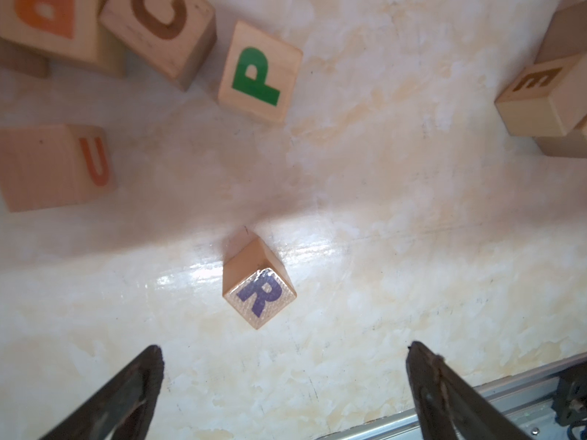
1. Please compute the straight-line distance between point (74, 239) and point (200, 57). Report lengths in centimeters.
11
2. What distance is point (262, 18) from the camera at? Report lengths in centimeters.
12
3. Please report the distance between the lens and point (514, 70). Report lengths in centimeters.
16
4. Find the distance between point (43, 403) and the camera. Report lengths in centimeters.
14
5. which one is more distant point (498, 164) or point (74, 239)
point (498, 164)
